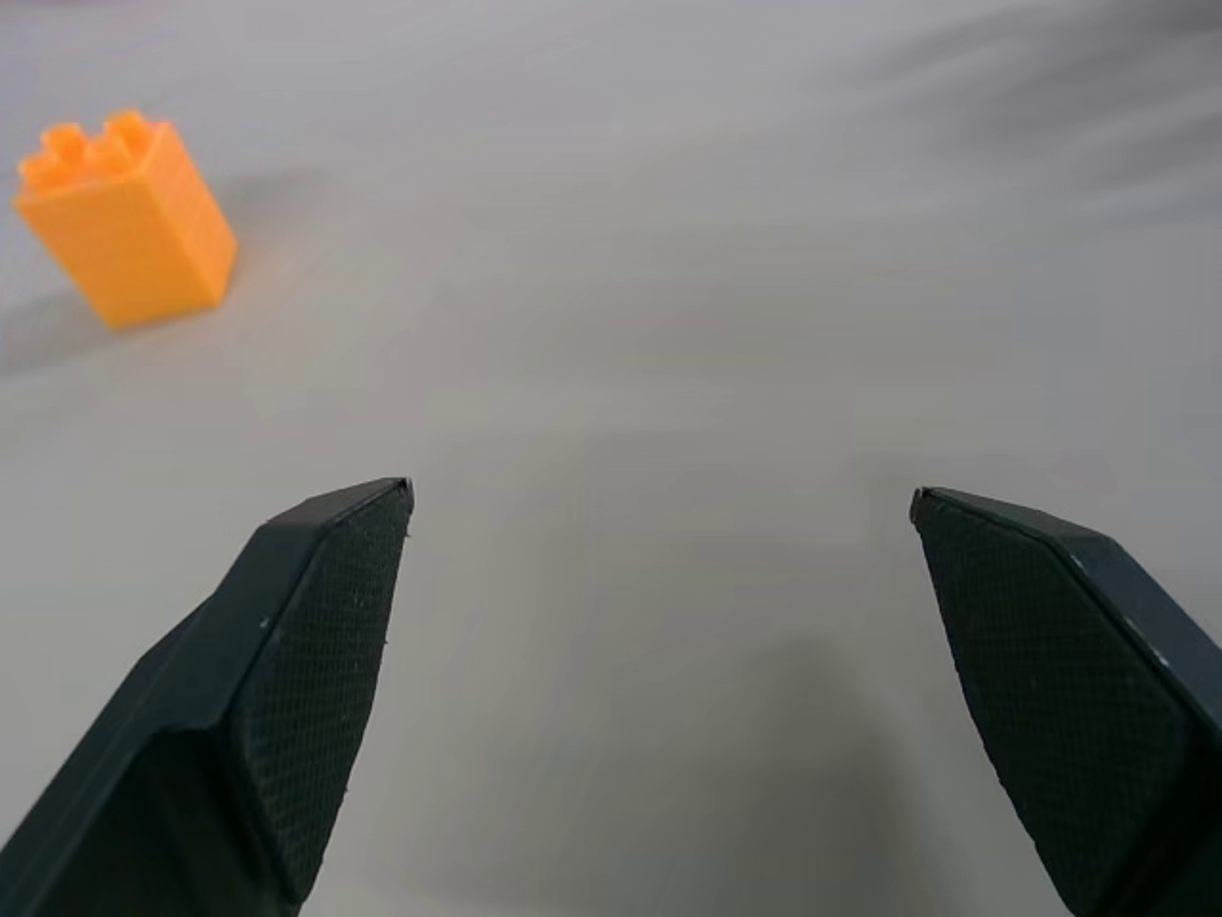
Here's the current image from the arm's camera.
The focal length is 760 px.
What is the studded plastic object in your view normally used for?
Building things as a toy
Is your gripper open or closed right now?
It is open.
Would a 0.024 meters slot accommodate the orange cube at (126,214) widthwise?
no
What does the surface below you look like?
It is a smooth, plain grey surface with some soft shadows on it.
